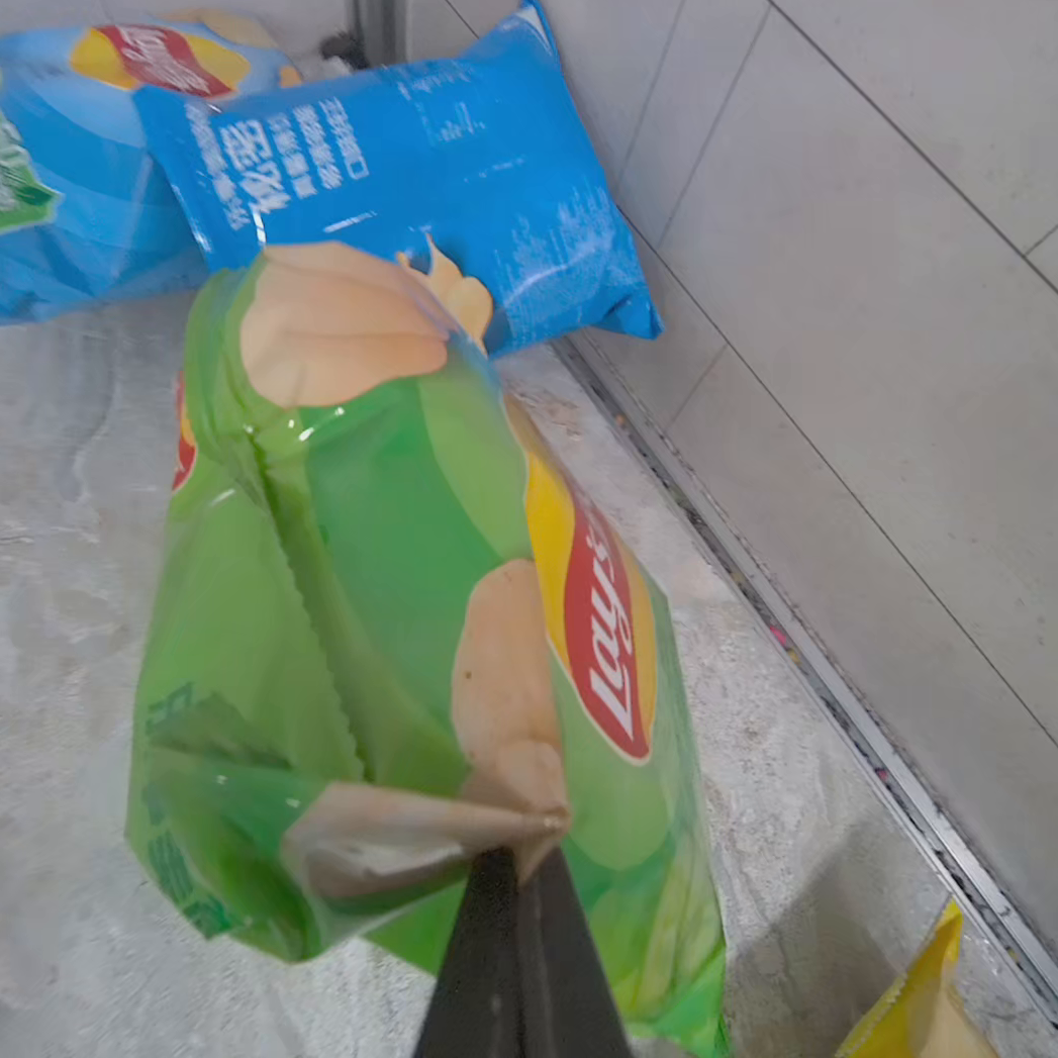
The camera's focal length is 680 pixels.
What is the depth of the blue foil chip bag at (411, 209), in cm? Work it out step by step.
True size: about 17.9 cm
Edge pixels: (207, 262), (598, 162)
Size in the image = sqrt((598 - 207)^2 + (262 - 162)^2) = 404 px
Depth = focal length * true size / size in the image = 680 * 17.9 / 404 = 30.1 cm
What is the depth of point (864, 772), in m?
0.32
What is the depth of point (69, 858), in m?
0.26
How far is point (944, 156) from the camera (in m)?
0.22
